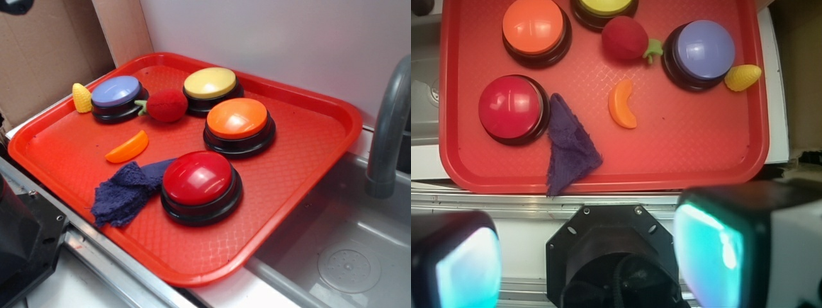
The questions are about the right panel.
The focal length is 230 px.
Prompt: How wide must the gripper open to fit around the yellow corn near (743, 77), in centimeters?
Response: Something like 3.9 cm.

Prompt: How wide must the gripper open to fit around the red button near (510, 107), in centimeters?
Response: Something like 7.8 cm.

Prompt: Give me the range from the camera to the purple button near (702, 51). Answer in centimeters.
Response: Roughly 26.0 cm.

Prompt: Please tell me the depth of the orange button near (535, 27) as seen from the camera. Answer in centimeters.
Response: It's roughly 25.9 cm from the lens.

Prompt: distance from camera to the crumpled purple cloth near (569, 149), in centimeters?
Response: 26.7 cm from the camera.

